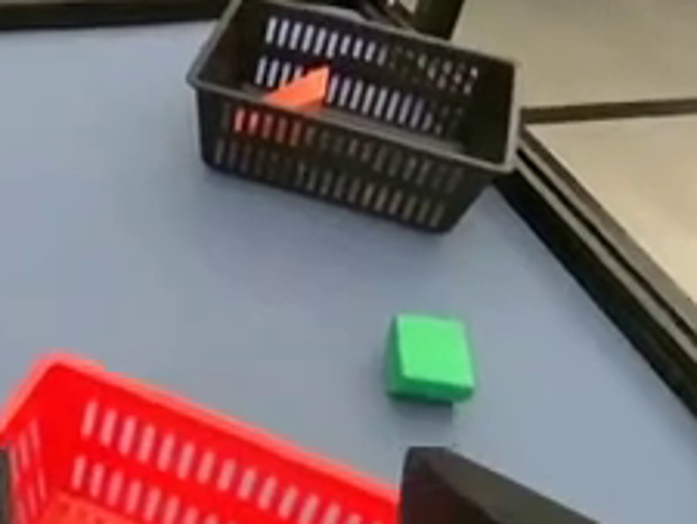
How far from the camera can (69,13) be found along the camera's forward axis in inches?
22.90

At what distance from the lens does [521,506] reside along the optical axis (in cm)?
9.3

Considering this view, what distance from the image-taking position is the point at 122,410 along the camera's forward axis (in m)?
0.316

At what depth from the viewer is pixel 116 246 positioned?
0.447 m

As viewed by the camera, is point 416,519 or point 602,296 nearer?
point 416,519

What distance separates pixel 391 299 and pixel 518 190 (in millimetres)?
112

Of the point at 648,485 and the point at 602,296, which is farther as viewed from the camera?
the point at 602,296

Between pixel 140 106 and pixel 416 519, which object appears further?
pixel 140 106

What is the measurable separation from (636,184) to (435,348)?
192.1cm

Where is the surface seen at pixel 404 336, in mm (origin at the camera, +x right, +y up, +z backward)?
(20, -30, -419)

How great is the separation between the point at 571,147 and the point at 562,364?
1915 mm

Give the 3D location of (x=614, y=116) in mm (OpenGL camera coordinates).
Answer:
(574, 324, -2477)

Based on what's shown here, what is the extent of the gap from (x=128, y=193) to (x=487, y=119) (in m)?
0.192

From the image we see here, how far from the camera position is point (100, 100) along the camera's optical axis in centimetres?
53.5

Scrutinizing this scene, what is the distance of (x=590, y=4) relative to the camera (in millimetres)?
2934

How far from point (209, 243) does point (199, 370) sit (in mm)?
83

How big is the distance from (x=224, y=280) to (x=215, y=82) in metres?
0.117

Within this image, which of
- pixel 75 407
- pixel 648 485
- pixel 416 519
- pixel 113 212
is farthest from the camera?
pixel 113 212

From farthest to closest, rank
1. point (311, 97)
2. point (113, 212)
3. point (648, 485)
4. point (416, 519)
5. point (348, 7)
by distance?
point (348, 7) > point (311, 97) > point (113, 212) > point (648, 485) > point (416, 519)

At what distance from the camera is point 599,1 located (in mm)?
2964

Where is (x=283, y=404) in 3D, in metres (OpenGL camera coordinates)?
(-0.027, -0.057, -0.402)

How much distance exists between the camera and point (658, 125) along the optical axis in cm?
248.1

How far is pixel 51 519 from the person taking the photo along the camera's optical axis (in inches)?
12.80
